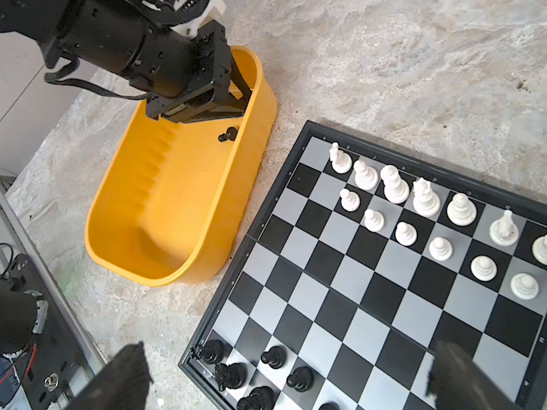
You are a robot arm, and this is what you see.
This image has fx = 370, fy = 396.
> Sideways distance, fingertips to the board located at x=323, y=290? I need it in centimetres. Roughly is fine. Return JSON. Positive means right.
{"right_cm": 3}
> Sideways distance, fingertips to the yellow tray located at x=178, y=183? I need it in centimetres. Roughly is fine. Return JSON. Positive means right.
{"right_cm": -13}
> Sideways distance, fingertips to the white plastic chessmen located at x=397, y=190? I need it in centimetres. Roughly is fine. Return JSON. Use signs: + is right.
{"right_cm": 9}
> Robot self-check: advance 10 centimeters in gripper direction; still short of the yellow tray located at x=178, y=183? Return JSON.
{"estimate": true}
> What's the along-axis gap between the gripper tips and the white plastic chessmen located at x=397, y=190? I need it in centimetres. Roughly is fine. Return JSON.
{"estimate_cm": 20}
